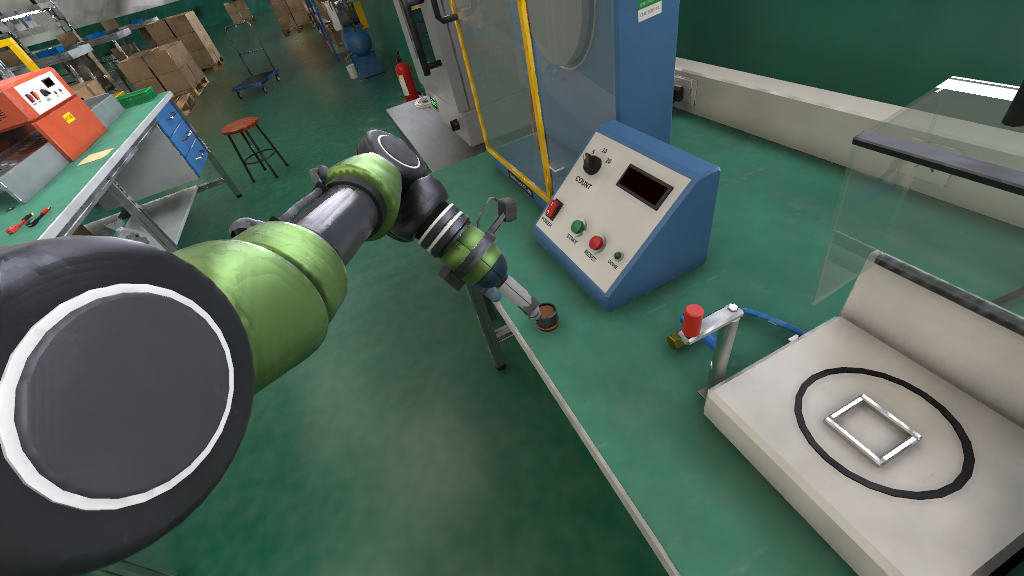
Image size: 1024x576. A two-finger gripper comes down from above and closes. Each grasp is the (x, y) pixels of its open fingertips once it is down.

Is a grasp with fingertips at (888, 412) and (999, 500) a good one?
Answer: No

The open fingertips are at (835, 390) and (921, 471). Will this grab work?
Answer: Yes

